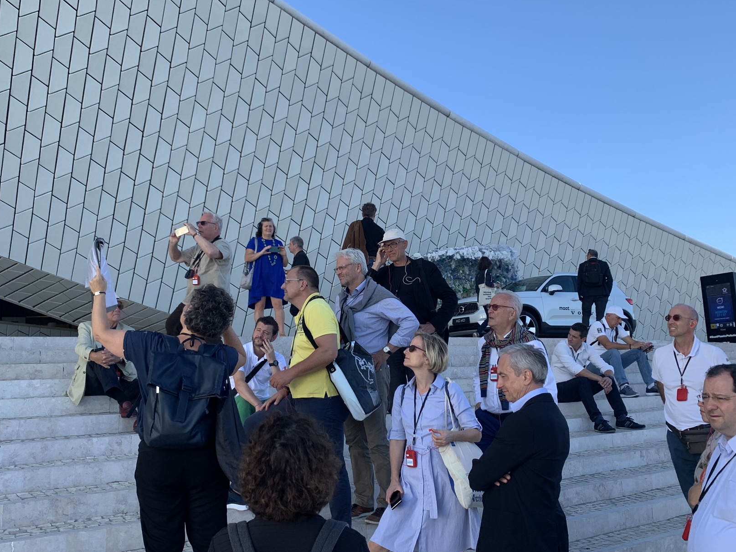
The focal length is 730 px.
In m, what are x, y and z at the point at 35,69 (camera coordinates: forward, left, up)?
(12.49, 5.73, 3.55)

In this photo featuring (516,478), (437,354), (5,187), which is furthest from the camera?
(5,187)

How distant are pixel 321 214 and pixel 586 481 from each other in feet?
40.5

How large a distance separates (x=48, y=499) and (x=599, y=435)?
4.54 metres

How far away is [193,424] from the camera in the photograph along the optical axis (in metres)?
2.45

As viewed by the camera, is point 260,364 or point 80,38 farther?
point 80,38

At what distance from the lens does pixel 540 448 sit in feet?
8.10

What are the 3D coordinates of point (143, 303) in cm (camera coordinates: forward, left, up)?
(1427, 441, -54)

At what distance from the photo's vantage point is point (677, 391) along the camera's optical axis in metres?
3.94

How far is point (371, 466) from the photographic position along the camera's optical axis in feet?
13.7

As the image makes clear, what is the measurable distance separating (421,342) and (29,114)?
11.5m

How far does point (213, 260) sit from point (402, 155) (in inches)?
551

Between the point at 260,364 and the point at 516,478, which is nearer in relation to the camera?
the point at 516,478

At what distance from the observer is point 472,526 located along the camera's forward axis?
324 centimetres

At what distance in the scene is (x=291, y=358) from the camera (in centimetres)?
360

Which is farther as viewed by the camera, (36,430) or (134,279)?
(134,279)

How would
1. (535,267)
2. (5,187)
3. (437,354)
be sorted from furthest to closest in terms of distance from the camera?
(535,267) → (5,187) → (437,354)

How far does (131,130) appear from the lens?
13.9 meters

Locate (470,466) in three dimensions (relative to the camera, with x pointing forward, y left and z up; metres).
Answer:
(3.23, -0.46, -0.84)

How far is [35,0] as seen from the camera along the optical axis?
12.3m

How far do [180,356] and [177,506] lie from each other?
0.52 meters

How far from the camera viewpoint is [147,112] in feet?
46.3

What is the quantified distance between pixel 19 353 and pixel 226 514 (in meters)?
4.27
